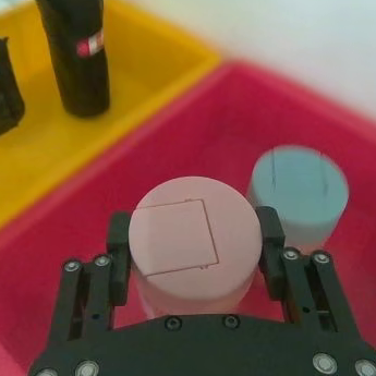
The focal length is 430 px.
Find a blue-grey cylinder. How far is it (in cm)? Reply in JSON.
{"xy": [298, 186], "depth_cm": 21.6}
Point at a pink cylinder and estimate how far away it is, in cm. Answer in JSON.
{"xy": [189, 234], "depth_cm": 14.6}
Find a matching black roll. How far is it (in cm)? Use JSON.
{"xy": [58, 12], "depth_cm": 28.4}
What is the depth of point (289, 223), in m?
0.20
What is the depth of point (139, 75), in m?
0.38
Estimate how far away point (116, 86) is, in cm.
38.2
